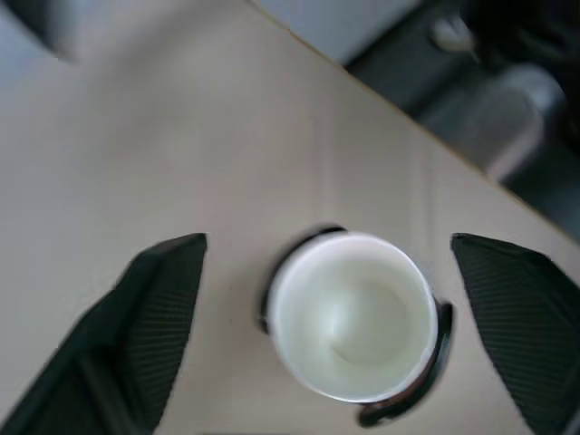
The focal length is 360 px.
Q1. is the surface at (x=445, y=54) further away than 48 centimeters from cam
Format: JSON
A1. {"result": true}

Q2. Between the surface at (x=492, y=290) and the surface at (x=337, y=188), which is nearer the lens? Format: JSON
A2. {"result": "surface at (x=492, y=290)"}

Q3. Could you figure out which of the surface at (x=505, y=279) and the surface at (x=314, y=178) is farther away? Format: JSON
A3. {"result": "surface at (x=314, y=178)"}

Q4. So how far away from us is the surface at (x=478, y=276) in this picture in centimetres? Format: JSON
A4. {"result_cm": 9.1}

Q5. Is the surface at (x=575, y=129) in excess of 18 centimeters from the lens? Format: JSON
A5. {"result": true}

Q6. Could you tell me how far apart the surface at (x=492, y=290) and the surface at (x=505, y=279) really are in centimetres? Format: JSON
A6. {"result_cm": 0.6}

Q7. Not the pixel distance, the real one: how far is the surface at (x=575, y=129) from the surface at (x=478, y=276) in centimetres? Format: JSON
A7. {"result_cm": 41.4}

